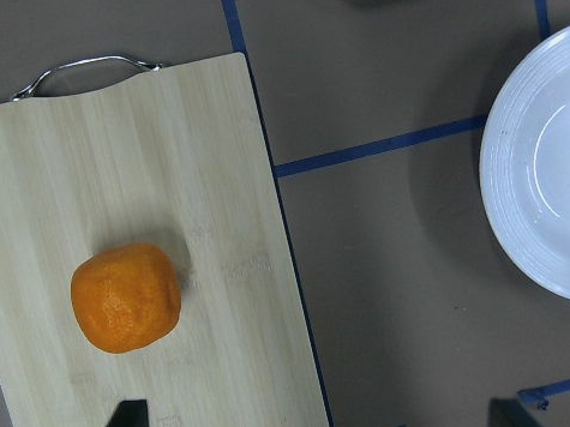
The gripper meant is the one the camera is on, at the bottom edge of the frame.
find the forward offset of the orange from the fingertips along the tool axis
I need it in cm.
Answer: Approximately 20.3 cm.
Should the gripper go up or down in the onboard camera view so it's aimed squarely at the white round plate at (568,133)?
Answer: Up.
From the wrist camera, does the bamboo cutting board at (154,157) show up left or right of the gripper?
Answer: Left.
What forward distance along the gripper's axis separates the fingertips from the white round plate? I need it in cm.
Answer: Approximately 29.8 cm.
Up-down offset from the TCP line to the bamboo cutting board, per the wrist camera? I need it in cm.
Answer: Up: 7.0 cm.
